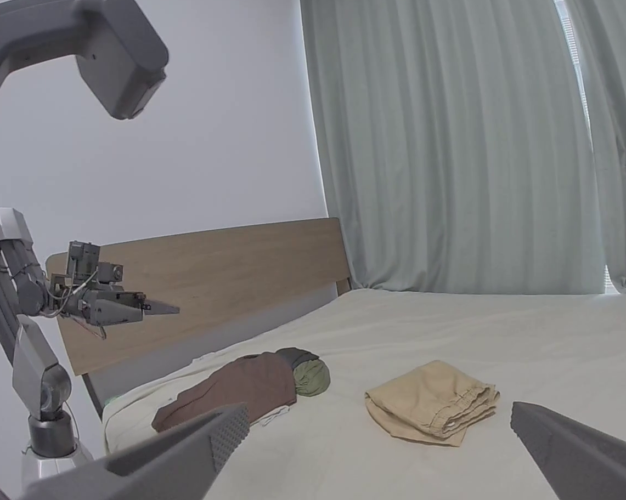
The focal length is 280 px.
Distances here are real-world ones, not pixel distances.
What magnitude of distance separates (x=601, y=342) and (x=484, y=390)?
1.559 ft

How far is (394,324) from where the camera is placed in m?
1.087

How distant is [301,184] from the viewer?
67.57 inches

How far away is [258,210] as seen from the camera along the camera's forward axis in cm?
147.7

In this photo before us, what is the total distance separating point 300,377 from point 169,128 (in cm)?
113.4

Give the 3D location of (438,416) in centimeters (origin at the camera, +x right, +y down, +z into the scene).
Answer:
(22.3, 31.4, 44.4)

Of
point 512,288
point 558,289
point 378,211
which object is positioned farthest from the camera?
point 378,211

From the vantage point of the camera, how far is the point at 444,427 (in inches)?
17.01

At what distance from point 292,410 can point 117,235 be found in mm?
878

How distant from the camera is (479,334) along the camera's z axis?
0.827 m

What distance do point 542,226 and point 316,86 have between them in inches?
62.36

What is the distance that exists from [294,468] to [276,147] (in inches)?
59.65

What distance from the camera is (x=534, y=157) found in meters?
0.991

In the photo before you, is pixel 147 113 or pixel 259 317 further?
pixel 259 317

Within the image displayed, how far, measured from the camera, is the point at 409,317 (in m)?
1.149

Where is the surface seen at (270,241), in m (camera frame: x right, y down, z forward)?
(-0.215, -0.043, 1.444)

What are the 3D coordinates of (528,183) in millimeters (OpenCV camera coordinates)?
(962, -320, 1038)

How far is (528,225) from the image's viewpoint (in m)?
1.069

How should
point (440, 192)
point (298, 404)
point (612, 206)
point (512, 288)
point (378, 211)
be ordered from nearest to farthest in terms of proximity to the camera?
1. point (298, 404)
2. point (612, 206)
3. point (512, 288)
4. point (440, 192)
5. point (378, 211)

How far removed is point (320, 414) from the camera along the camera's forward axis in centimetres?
62.3

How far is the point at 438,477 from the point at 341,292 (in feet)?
4.746

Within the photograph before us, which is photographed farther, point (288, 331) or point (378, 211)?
point (378, 211)

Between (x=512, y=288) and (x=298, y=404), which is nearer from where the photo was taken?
(x=298, y=404)
